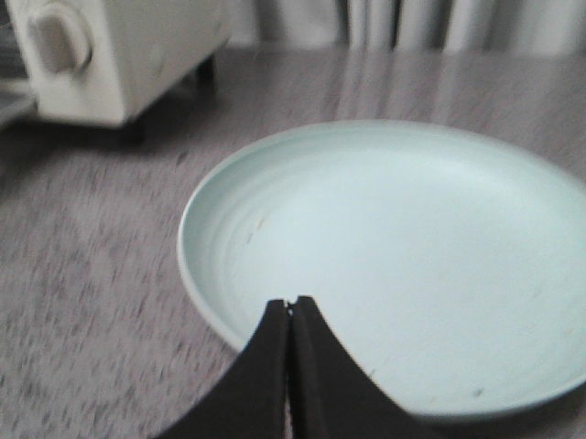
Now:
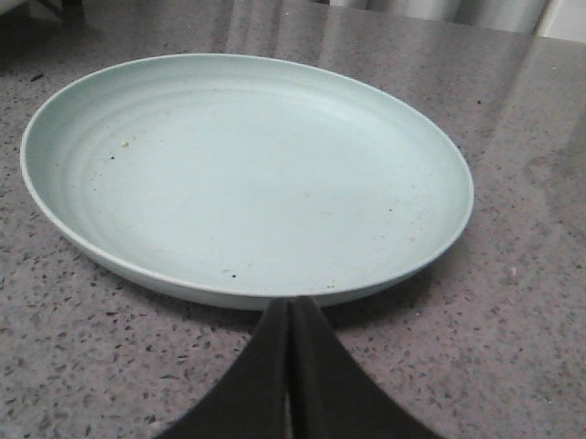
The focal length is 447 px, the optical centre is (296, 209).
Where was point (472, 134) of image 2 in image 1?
out of view
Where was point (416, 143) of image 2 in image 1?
[562, 214]
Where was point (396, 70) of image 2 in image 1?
[525, 120]
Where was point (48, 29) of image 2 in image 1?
[188, 107]
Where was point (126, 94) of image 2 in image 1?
[259, 173]
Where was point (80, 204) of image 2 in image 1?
[225, 288]
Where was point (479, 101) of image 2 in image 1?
out of view
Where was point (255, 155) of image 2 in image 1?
[382, 230]
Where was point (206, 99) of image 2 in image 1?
[330, 170]
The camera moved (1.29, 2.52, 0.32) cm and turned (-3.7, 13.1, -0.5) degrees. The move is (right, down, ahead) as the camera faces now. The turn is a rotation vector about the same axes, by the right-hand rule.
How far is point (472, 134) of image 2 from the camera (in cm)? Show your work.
Same point in image 1: out of view, so can't triangulate
Depth by eye ≈ 31.2 cm
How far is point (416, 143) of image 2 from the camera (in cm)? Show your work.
Same point in image 1: (562, 214)
Lens distortion: small
With the camera's turn undone = (562, 214) rotated by (3.7, -13.1, 0.5) degrees = (439, 188)
Shift in y = 188 − 143 = 45 px
Pixels from centre = 188 − 209 = -21 px
Depth = (focal length × move down − pixels from centre × move ahead) ÷ shift = (447 × 2.52 − (-21) × 0.32) ÷ 45 = (1126.44 − (-6.72)) ÷ 45 = 1133.16 ÷ 45 = 25.2 cm
